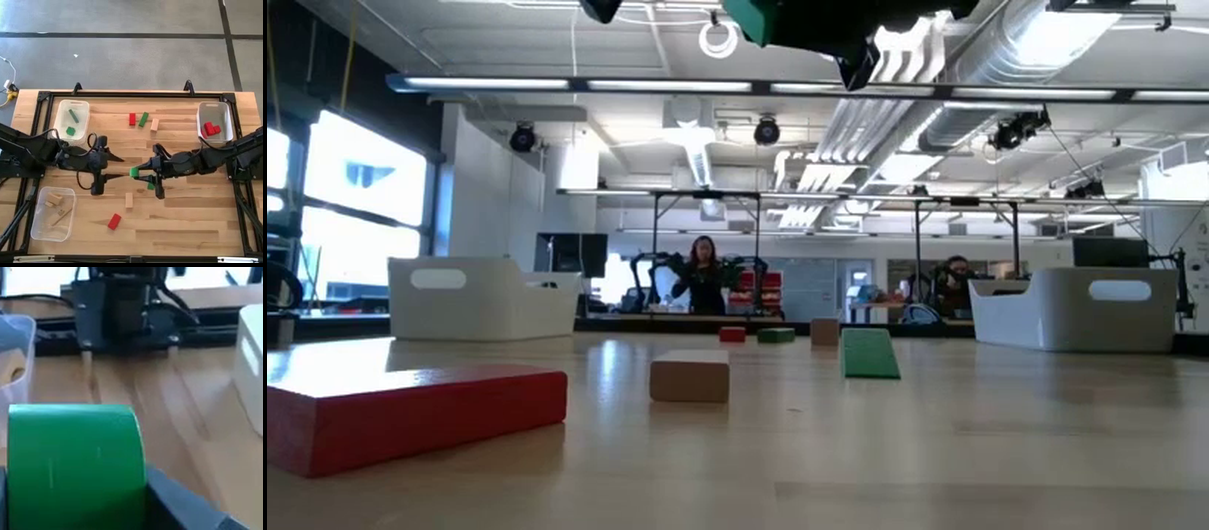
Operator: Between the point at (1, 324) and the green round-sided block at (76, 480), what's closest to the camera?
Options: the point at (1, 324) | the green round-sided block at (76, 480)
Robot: the green round-sided block at (76, 480)
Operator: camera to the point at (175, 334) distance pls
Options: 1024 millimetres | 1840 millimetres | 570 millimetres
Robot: 570 millimetres
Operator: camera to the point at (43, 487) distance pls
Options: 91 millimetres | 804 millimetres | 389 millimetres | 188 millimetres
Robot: 91 millimetres
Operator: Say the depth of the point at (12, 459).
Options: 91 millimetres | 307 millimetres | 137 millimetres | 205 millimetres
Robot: 91 millimetres
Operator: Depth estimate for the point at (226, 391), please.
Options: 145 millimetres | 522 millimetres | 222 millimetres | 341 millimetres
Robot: 522 millimetres
